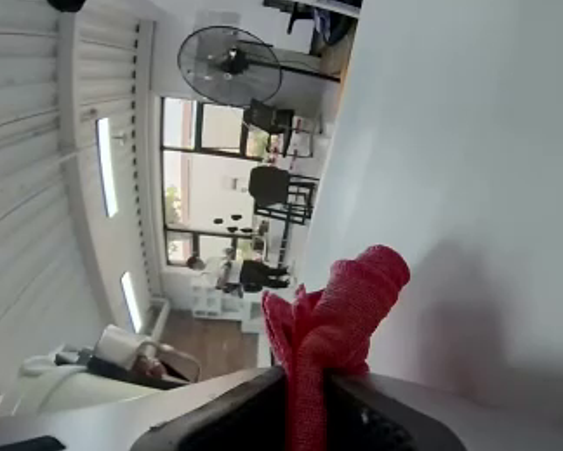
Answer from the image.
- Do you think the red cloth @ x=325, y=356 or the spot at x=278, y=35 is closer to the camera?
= red cloth @ x=325, y=356
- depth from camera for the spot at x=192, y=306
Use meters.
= 4.893
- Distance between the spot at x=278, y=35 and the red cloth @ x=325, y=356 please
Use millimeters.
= 4220
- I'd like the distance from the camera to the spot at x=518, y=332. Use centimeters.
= 6.4
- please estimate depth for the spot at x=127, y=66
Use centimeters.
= 339.5
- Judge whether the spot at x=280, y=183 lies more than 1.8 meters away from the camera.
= Yes.
